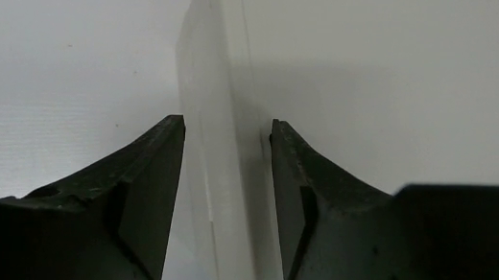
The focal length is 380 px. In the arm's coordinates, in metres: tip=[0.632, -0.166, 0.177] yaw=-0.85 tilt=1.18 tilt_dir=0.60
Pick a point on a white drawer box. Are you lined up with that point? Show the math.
White drawer box: pixel (364, 62)
Where the gripper would land if lowered straight down: (224, 128)
Gap right in the picture ≈ 0.060 m
Gap up in the picture ≈ 0.030 m
Picture right, in the arm's axes = (cos(yaw), sin(yaw)) = (cos(-0.85), sin(-0.85)) = (0.660, -0.751)
Picture up, in the arm's axes = (-sin(yaw), cos(yaw)) = (0.751, 0.660)
Move = gap right * picture right + gap up * picture up = 0.060 * (0.660, -0.751) + 0.030 * (0.751, 0.660) = (0.062, -0.025) m
New position = tip + move = (0.632, -0.166) + (0.062, -0.025) = (0.694, -0.191) m
Length of the move = sqrt(0.062^2 + (-0.025)^2) = 0.067 m
Lined up (within 0.02 m)? 0.067 >= 0.02, so no
